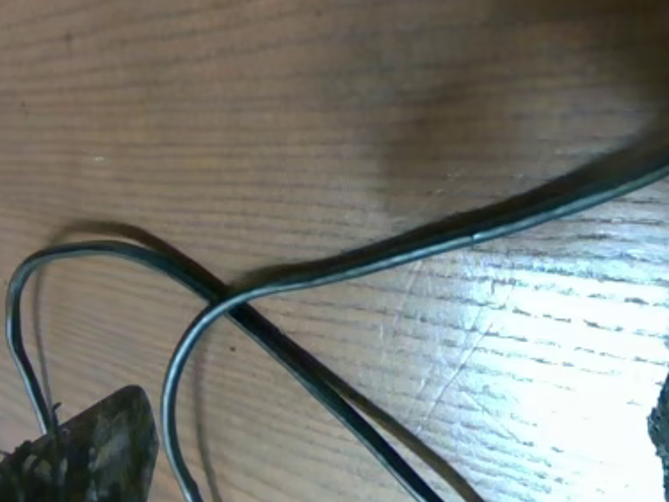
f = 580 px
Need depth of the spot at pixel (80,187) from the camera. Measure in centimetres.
19.3 centimetres.

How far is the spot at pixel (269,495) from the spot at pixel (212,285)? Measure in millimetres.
72 millimetres.

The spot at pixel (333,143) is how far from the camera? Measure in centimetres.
12.9 centimetres.

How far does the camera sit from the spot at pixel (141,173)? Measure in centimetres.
17.2 centimetres.

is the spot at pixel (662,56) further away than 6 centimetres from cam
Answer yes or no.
Yes.

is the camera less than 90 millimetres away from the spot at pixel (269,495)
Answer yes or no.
No.

